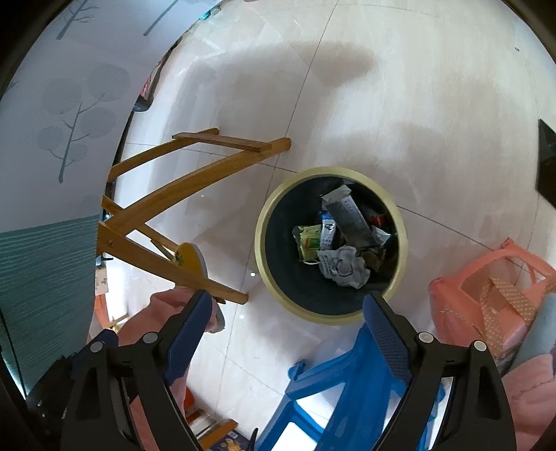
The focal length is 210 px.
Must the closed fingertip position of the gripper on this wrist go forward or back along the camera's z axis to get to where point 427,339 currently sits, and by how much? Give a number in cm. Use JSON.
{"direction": "back", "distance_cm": 6.0}

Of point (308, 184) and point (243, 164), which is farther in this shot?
point (243, 164)

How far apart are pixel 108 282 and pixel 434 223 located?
8.665 ft

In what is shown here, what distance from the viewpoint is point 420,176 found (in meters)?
0.448

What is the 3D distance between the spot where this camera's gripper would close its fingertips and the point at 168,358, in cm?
8.1

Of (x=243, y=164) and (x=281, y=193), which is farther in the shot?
(x=243, y=164)

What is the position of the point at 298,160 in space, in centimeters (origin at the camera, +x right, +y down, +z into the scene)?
(3.5, -23.0, 60.2)

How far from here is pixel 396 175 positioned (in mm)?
479

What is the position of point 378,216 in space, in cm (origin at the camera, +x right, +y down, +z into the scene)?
(20.1, -4.8, 43.6)

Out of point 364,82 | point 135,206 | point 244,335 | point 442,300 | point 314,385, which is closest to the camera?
point 135,206

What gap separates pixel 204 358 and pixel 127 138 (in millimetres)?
1741

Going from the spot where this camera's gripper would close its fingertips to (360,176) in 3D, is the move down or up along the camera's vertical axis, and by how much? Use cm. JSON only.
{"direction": "up", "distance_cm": 12.3}

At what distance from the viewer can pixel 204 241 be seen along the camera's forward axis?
809mm

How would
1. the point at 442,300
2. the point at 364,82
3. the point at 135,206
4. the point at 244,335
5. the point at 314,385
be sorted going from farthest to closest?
the point at 244,335
the point at 364,82
the point at 314,385
the point at 442,300
the point at 135,206

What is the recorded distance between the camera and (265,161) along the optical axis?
0.654m

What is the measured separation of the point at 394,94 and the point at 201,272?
0.752m

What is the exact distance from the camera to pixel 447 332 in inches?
13.08

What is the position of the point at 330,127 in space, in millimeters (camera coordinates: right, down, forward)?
(127, -321, 547)

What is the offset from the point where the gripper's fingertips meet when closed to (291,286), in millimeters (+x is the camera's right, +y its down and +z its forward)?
(9, 54, 265)

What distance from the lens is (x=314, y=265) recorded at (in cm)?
49.8

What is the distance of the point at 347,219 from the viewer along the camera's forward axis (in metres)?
0.385

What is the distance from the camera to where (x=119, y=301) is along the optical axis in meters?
1.514

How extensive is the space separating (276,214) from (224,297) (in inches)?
13.57

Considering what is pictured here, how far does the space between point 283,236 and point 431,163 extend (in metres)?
0.423

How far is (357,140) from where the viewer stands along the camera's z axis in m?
0.517

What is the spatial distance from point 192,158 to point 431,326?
3.504 ft
